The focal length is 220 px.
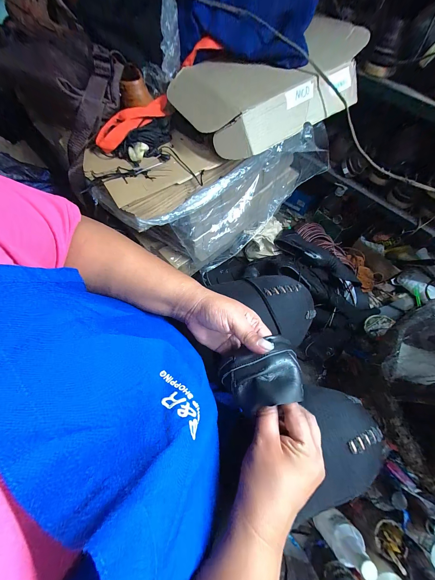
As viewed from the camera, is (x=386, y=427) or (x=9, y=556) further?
(x=386, y=427)

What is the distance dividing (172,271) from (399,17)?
2.002ft

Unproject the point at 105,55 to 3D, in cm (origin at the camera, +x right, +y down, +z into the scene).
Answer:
(-20.3, -42.5, 40.5)

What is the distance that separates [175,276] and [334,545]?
2.194 ft

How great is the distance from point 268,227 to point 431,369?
570mm

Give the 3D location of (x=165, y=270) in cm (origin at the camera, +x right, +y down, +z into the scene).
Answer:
(-6.9, -2.6, 29.6)

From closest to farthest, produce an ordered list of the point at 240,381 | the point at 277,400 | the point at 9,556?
the point at 9,556, the point at 277,400, the point at 240,381

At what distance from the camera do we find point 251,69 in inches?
17.19

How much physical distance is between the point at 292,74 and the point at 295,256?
454 mm

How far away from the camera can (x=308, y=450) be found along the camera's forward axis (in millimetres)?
207

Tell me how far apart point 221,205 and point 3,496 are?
0.514m

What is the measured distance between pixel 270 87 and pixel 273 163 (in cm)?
14.2

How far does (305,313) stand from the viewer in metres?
0.356

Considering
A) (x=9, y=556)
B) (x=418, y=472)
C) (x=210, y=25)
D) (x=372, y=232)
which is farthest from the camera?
(x=372, y=232)

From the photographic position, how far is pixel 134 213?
42.3 cm

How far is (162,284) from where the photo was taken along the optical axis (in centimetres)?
28.9

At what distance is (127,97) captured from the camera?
441 millimetres

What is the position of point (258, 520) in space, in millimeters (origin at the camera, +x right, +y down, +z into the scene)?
(34, 189, 183)

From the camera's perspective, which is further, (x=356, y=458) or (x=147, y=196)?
(x=147, y=196)

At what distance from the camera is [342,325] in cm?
69.9

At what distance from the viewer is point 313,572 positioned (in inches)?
20.93

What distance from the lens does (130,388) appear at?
172 mm

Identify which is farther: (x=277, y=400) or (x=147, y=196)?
(x=147, y=196)
